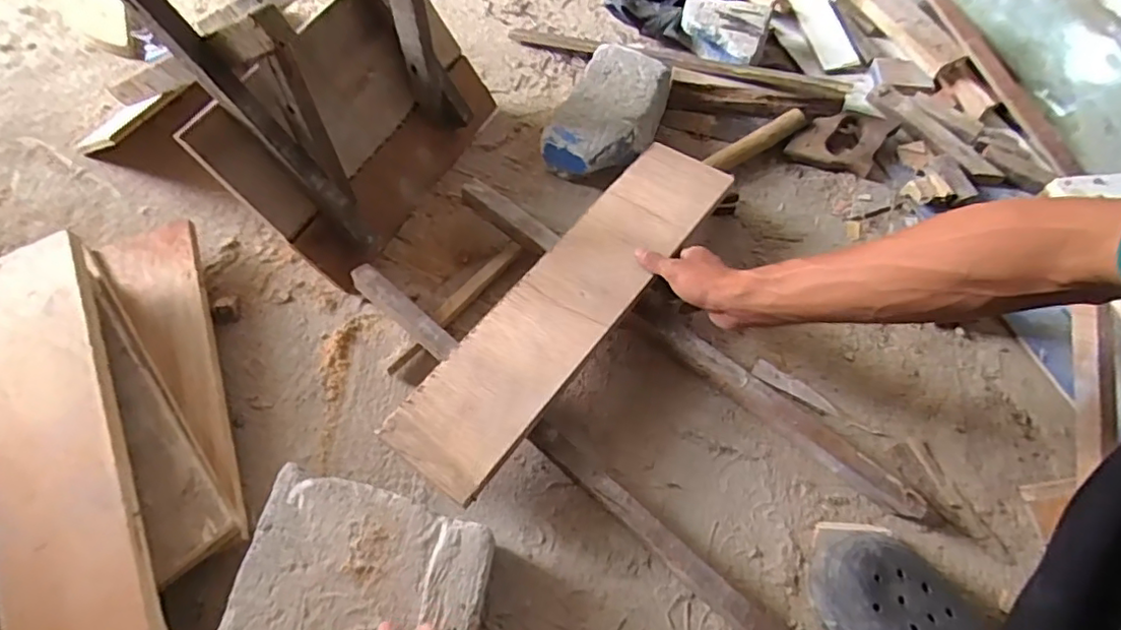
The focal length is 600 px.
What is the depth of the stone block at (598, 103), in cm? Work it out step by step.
Endpoints: (647, 54), (566, 178)
Real size ≈ 19.9 cm
Apparent size = √((647 - 566)² + (178 - 54)²) = 148 px
Distance = focal length · real size / apparent size = 600 · 19.9 / 148 = 80.7 cm
